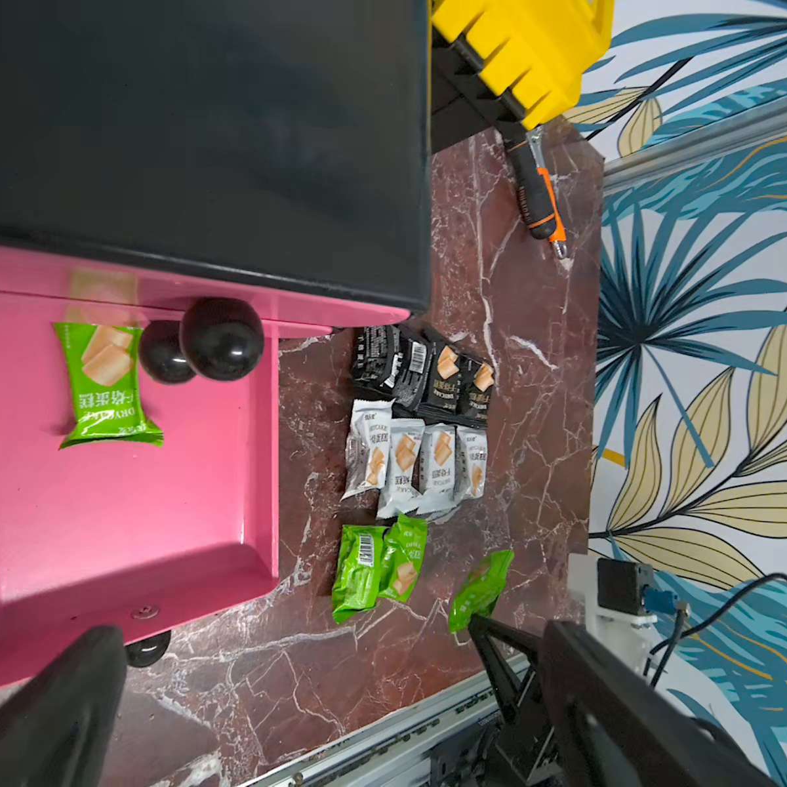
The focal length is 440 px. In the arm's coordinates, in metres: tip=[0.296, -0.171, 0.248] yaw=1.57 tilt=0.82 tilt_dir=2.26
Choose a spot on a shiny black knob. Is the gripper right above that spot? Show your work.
Shiny black knob: at (221, 326)
Spot straight below the gripper: (94, 487)
Error right in the image ≈ 0.008 m
Error up in the image ≈ 0.073 m
Image right, in the arm's axes = (cos(yaw), sin(yaw)) = (cos(1.57), sin(1.57)) = (0.001, 1.000)
Image up, in the arm's axes = (-sin(yaw), cos(yaw)) = (-1.000, 0.001)
Move = error right × image right + error up × image up = 0.008 × (0.001, 1.000) + 0.073 × (-1.000, 0.001) = (-0.073, 0.008) m
Goal = tip + move = (0.296, -0.171) + (-0.073, 0.008) = (0.223, -0.163) m
Length of the move = √((-0.073)² + 0.008²) = 0.073 m
Lined up (within 0.02 m)? 0.073 ≥ 0.02, so no
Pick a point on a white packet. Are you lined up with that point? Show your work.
White packet: at (369, 416)
Spot straight below the gripper: (94, 487)
Error right in the image ≈ 0.206 m
Error up in the image ≈ 0.034 m
Image right, in the arm's axes = (cos(yaw), sin(yaw)) = (cos(1.57), sin(1.57)) = (0.001, 1.000)
Image up, in the arm's axes = (-sin(yaw), cos(yaw)) = (-1.000, 0.001)
Move = error right × image right + error up × image up = 0.206 × (0.001, 1.000) + 0.034 × (-1.000, 0.001) = (-0.034, 0.206) m
Goal = tip + move = (0.296, -0.171) + (-0.034, 0.206) = (0.262, 0.035) m
Length of the move = √((-0.034)² + 0.206²) = 0.209 m
Lined up (within 0.02 m)? 0.209 ≥ 0.02, so no
